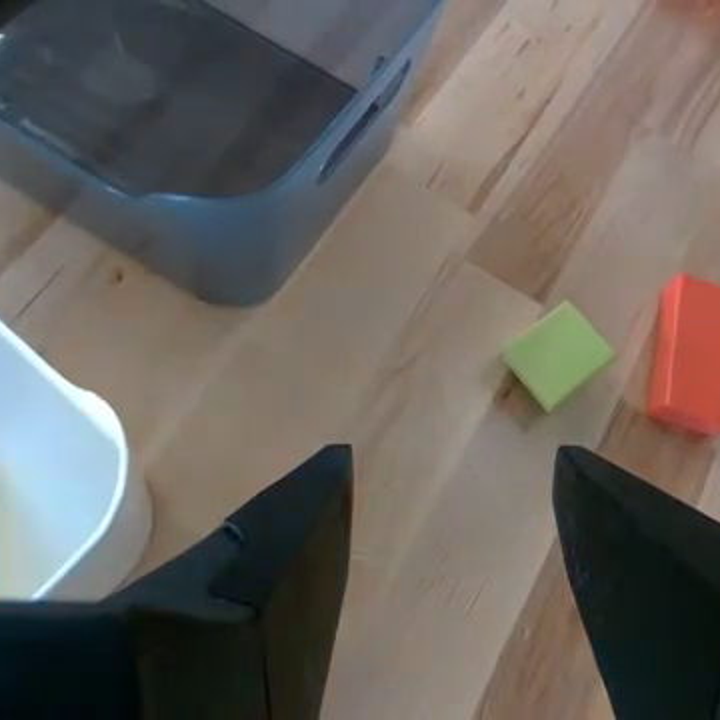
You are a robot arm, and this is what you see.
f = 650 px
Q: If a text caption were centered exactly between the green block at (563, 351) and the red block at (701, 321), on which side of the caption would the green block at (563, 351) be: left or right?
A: Left.
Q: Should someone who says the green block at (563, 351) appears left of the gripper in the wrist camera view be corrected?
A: Yes.
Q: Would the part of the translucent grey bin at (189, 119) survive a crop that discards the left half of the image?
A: No.
